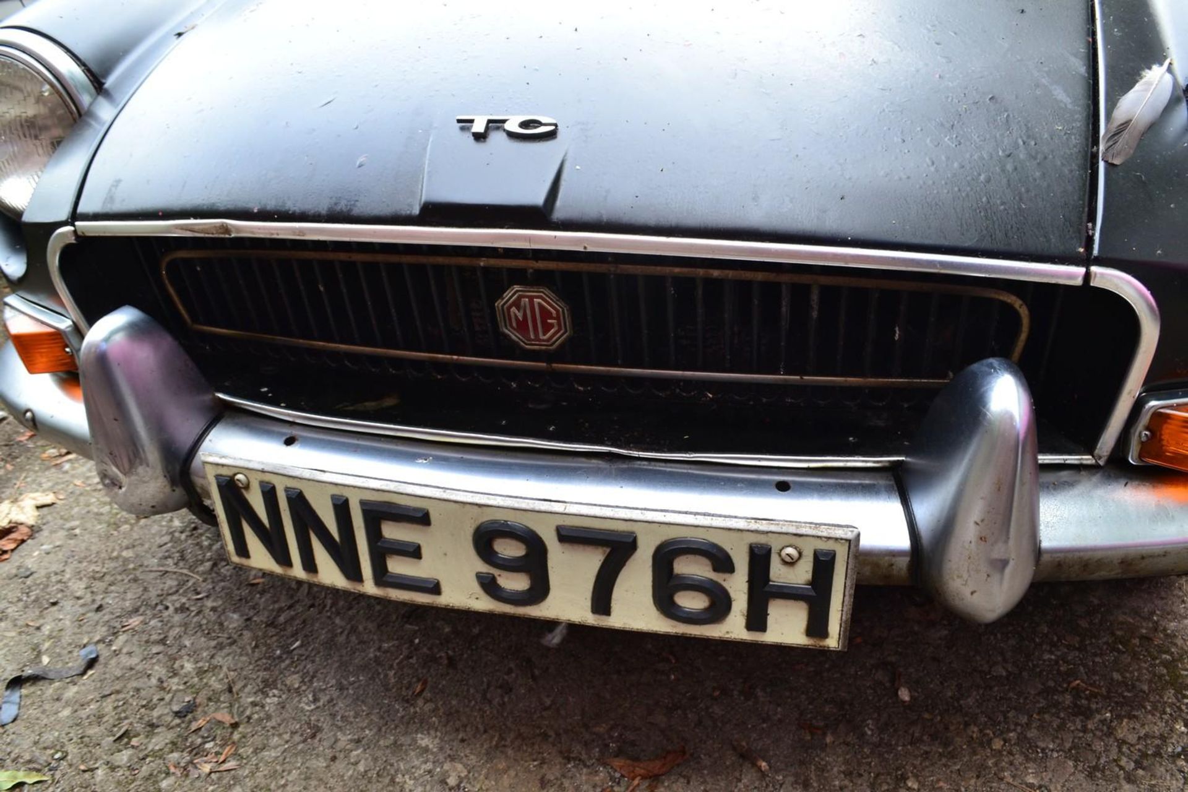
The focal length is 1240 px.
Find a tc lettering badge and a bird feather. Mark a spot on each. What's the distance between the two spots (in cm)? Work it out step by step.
Tc lettering badge: at (511, 125), depth ≈ 107.9 cm
Bird feather: at (1136, 114), depth ≈ 101.1 cm
Difference across the image ≈ 51.3 cm
Depth difference = 107.9 − 101.1 = 6.8 cm
Straight-line distance = √(difference across the image² + depth difference²) = √(51.3² + 6.8²) = 51.7 cm
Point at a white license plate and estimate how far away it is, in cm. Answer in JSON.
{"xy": [541, 555], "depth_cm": 104.2}
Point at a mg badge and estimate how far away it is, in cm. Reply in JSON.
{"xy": [534, 317], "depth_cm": 114.1}
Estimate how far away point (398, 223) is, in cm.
106.4
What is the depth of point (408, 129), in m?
1.109
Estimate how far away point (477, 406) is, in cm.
118.0
